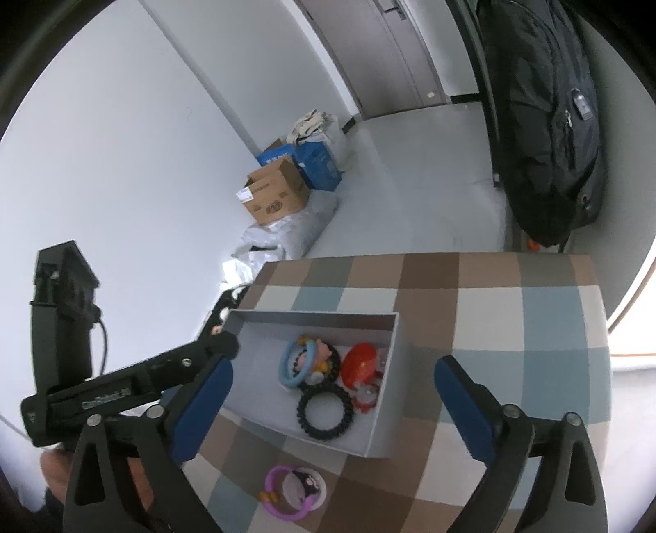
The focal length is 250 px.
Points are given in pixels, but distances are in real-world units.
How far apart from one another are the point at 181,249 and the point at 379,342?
3.267ft

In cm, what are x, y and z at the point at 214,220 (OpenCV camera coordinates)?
(-54.3, -29.1, 102.7)

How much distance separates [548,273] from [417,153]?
4.370 ft

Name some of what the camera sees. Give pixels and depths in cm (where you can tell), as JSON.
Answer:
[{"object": "black coil band", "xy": [326, 412]}, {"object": "black backpack", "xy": [545, 123]}, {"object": "shallow grey box", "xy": [386, 414], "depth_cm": 13.9}, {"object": "checkered tablecloth", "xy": [533, 320], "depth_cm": 16.3}, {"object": "light blue ring bracelet", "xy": [287, 369]}, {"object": "purple ring bracelet", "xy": [275, 472]}]

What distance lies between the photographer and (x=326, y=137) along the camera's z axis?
1.232 m

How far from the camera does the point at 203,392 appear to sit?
3.07 inches

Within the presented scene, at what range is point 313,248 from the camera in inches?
43.06

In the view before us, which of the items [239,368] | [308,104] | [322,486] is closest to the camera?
[322,486]

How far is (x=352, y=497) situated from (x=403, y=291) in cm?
19.6

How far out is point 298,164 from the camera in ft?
3.698

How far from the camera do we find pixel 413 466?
0.143m

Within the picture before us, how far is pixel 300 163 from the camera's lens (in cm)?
112.5

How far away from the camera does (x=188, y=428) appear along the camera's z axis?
0.063m

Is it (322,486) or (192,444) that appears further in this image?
(322,486)

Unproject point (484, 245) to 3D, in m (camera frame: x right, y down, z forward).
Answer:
(0.487, -0.128, 0.712)

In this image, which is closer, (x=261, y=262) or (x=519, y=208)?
(x=519, y=208)

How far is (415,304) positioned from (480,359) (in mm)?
83

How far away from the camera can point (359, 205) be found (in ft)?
3.754
